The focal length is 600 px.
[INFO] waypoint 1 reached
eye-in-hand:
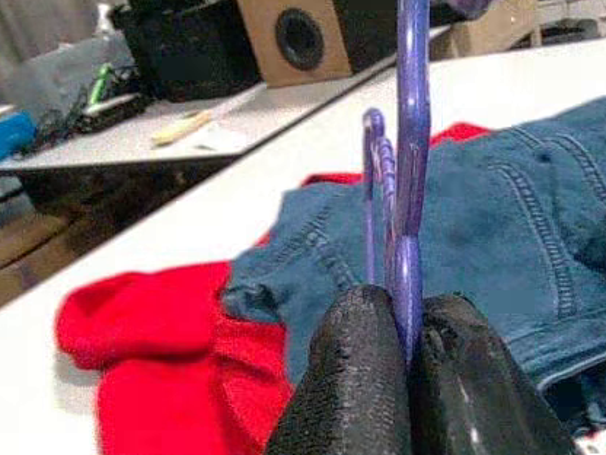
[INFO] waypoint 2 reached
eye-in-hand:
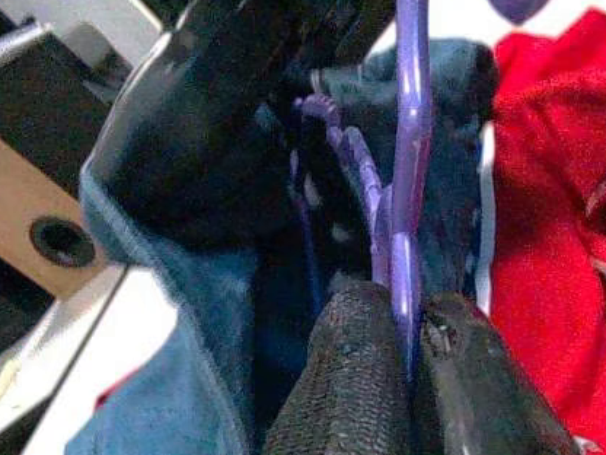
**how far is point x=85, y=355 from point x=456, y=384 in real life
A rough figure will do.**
I get 75 centimeters.

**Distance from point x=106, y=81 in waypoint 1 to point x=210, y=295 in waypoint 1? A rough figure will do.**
Around 118 centimeters.

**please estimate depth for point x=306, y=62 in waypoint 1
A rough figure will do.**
I'd estimate 110 centimeters.

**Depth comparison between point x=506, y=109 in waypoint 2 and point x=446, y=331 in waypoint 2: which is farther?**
Point x=506, y=109 in waypoint 2 is more distant.

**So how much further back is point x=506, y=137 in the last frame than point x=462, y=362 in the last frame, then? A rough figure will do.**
22 centimeters, approximately.

